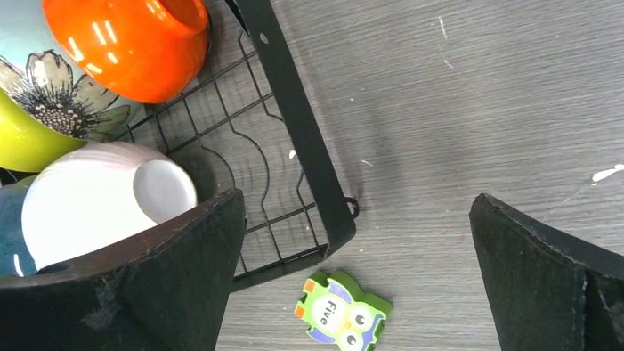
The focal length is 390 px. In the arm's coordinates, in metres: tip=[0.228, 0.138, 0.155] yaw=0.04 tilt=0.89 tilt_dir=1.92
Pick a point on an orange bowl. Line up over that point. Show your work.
Orange bowl: pixel (121, 3)
Where the gripper would land: (429, 172)
Error right in the image ≈ -0.177 m
Error up in the image ≈ 0.111 m
Image right, in the arm's axes = (cos(yaw), sin(yaw)) = (cos(0.04), sin(0.04)) = (0.999, 0.040)
Image up, in the arm's axes = (-sin(yaw), cos(yaw)) = (-0.040, 0.999)
Move = error right · image right + error up · image up = -0.177 · (0.999, 0.040) + 0.111 · (-0.040, 0.999) = (-0.181, 0.104) m
New position = tip + move = (0.228, 0.138) + (-0.181, 0.104) = (0.047, 0.242) m
Length of the move = √((-0.181)² + 0.104²) = 0.209 m
Already lined up (within 0.02 m)? 0.209 ≥ 0.02, so no
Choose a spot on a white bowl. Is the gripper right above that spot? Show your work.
White bowl: pixel (113, 190)
Where the gripper would land: (429, 172)
Error right in the image ≈ -0.192 m
Error up in the image ≈ -0.009 m
Image right, in the arm's axes = (cos(yaw), sin(yaw)) = (cos(0.04), sin(0.04)) = (0.999, 0.040)
Image up, in the arm's axes = (-sin(yaw), cos(yaw)) = (-0.040, 0.999)
Move = error right · image right + error up · image up = -0.192 · (0.999, 0.040) + (-0.009) · (-0.040, 0.999) = (-0.191, -0.017) m
New position = tip + move = (0.228, 0.138) + (-0.191, -0.017) = (0.037, 0.121) m
Length of the move = √((-0.191)² + (-0.017)²) = 0.192 m
Lined up (within 0.02 m)? 0.192 ≥ 0.02, so no
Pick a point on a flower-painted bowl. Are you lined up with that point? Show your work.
Flower-painted bowl: pixel (37, 75)
Where the gripper would land: (429, 172)
Error right in the image ≈ -0.238 m
Error up in the image ≈ 0.068 m
Image right, in the arm's axes = (cos(yaw), sin(yaw)) = (cos(0.04), sin(0.04)) = (0.999, 0.040)
Image up, in the arm's axes = (-sin(yaw), cos(yaw)) = (-0.040, 0.999)
Move = error right · image right + error up · image up = -0.238 · (0.999, 0.040) + 0.068 · (-0.040, 0.999) = (-0.240, 0.058) m
New position = tip + move = (0.228, 0.138) + (-0.240, 0.058) = (-0.012, 0.196) m
Length of the move = √((-0.240)² + 0.058²) = 0.247 m
Lined up (within 0.02 m)? 0.247 ≥ 0.02, so no
